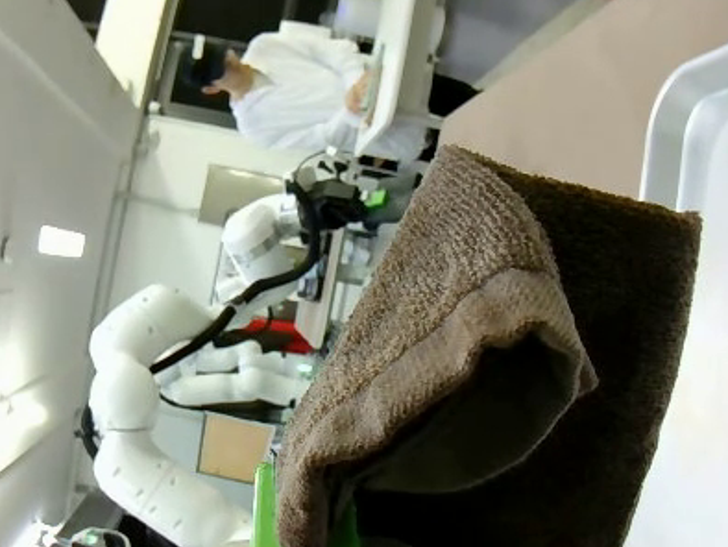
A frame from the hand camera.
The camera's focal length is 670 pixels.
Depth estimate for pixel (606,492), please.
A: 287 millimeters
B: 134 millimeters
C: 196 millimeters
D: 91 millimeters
B
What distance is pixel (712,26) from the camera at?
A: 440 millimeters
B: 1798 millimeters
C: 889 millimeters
A
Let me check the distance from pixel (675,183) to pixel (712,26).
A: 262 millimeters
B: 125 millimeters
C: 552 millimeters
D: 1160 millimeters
B
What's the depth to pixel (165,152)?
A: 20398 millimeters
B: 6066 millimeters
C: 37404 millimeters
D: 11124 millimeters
B
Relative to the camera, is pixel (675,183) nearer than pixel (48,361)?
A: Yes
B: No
A
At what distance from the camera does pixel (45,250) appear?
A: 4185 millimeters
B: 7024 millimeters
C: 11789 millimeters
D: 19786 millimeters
A
